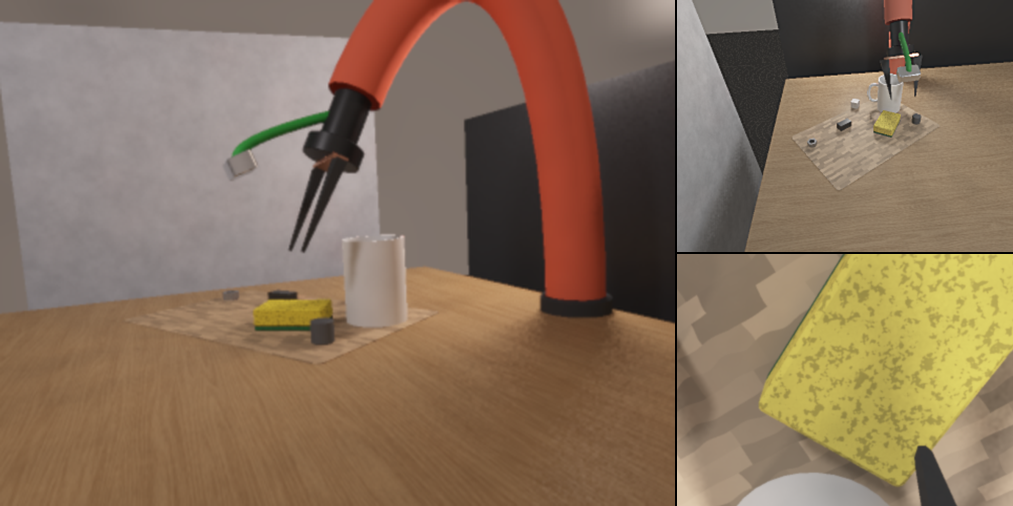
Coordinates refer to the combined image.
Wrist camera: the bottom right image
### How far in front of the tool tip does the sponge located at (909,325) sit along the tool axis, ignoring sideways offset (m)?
0.068 meters.

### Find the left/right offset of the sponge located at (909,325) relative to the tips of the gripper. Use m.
Right by 0.047 meters.

